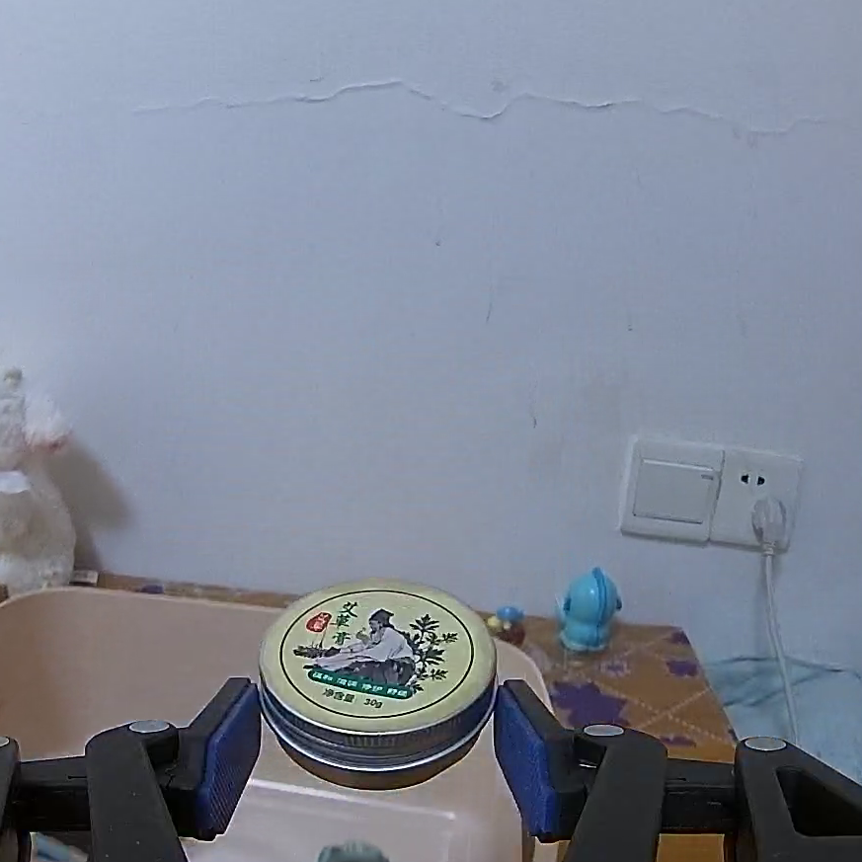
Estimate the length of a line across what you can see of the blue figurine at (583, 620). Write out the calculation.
Physical size ≈ 7.4 cm
Endpoints: (572, 651), (603, 571)
Size in the image = √((603 - 572)² + (651 - 571)²) = 86 px
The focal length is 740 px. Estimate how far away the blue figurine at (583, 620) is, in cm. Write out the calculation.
Distance = focal length × physical size / size in the image = 740 × 7.4 / 86 = 63.7 cm
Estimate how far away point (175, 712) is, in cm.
41.9
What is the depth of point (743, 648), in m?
0.672
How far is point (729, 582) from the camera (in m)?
0.652
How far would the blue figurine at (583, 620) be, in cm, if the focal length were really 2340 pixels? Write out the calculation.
Distance = focal length × physical size / size in the image = 2340 × 7.4 / 86 = 201.3 cm
